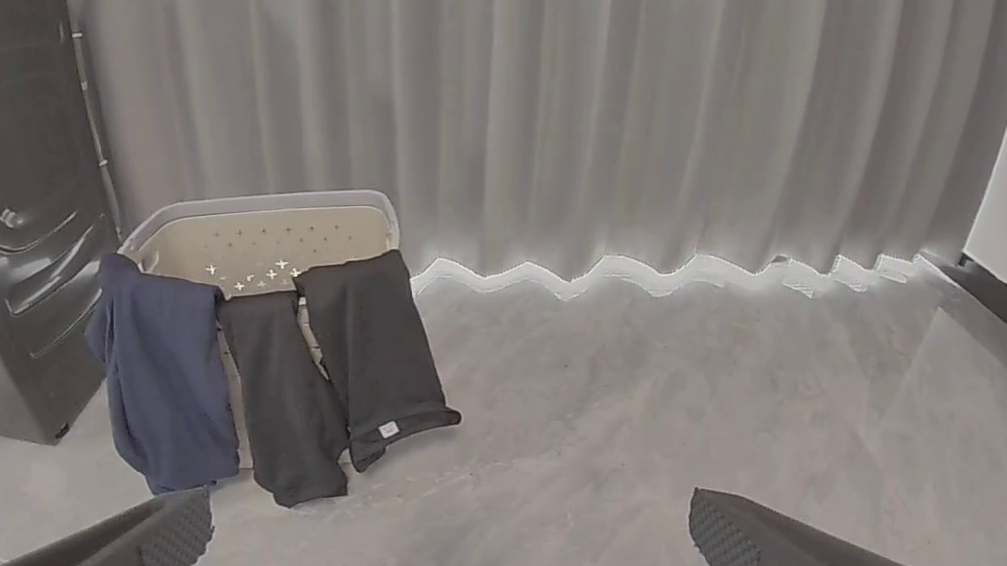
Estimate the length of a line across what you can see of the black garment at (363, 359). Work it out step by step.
Physical size ≈ 12.5 cm
Opposite edges: (328, 371), (426, 340)
Size in pixels = √((426 − 328)² + (371 − 340)²) = 103 px
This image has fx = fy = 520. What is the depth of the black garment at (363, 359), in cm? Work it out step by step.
Distance from the camera = focal length × physical size / size in pixels = 520 × 12.5 / 103 = 63.1 cm
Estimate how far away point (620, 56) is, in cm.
95.9
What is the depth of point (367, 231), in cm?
83.0
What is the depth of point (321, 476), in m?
0.623
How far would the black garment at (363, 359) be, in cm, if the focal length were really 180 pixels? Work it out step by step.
Distance from the camera = focal length × physical size / size in pixels = 180 × 12.5 / 103 = 21.8 cm
